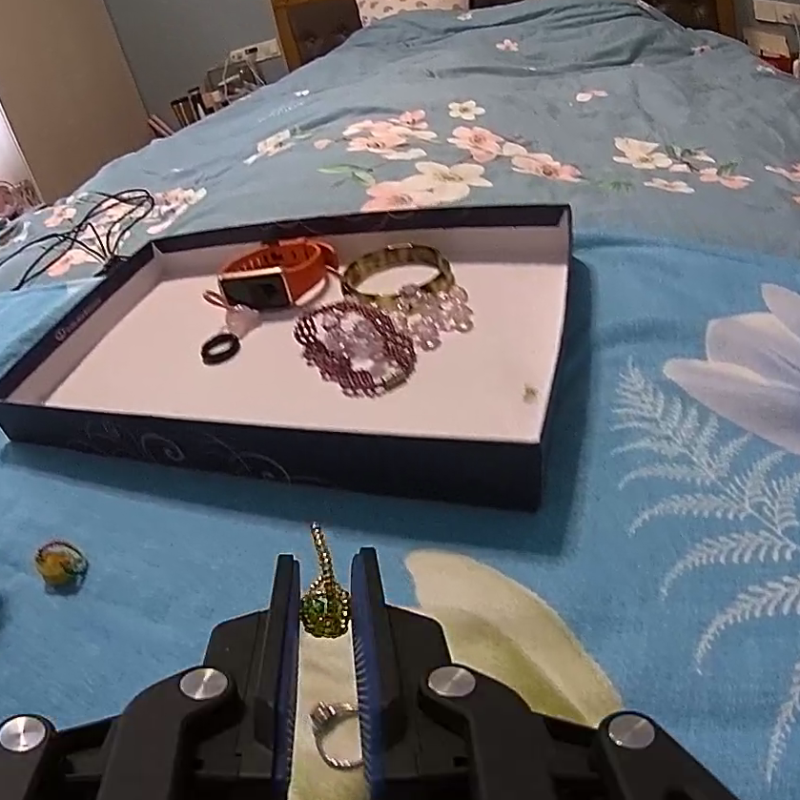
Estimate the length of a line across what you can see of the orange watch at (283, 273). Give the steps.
Physical size ≈ 7.2 cm
Edge pixels: (225, 299), (334, 251)
Size in the image = √((334 - 225)² + (299 - 251)²) = 119 px
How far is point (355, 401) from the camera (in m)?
0.254
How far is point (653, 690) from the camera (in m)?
0.128
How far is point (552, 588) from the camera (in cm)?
16.3
